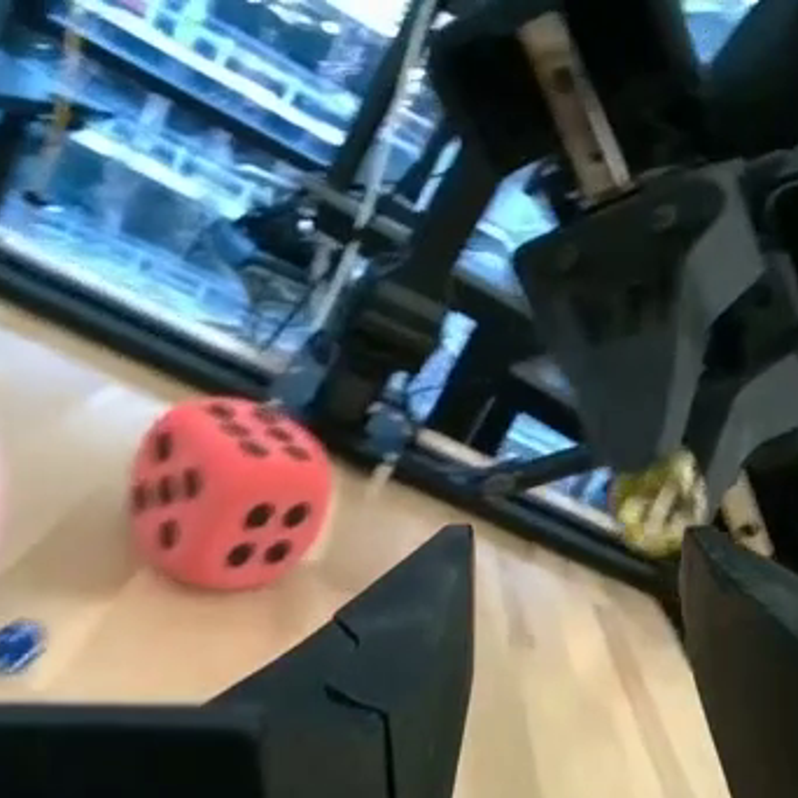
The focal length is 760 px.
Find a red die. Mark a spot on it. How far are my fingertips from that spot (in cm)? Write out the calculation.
Where the fingertips would meet: at (571, 560), depth ≈ 11.0 cm
Red die: at (232, 470), depth ≈ 36.9 cm
Ahead = object depth - fingertip depth = 36.9 - 11.0 = 25.9 cm
Right of the fingertips ≈ -14.2 cm
Down from the fingertips ≈ 0.1 cm
Distance = √(ahead² + right² + down²) = √(25.9² + (-14.2)² + 0.1²) = 29.5 cm
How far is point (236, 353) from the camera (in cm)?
68.7
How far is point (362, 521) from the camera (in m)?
0.572
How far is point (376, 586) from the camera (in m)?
0.083
